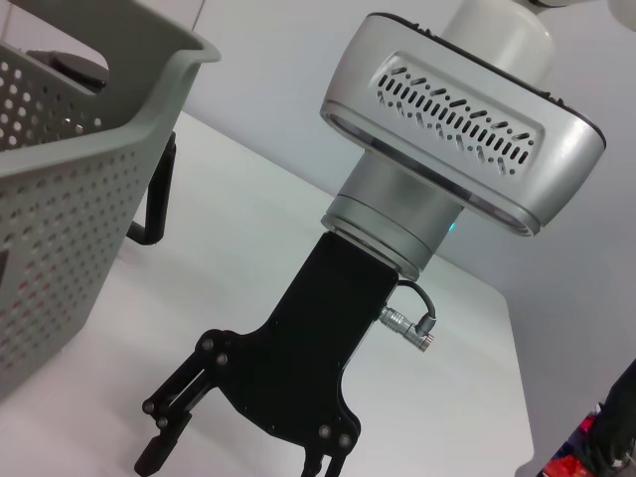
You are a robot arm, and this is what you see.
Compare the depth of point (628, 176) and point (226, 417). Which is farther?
Point (628, 176)
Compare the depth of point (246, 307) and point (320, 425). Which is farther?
Point (246, 307)
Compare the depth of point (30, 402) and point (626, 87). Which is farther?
Point (626, 87)
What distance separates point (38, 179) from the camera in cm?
21.9cm
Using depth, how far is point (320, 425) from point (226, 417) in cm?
11.2cm
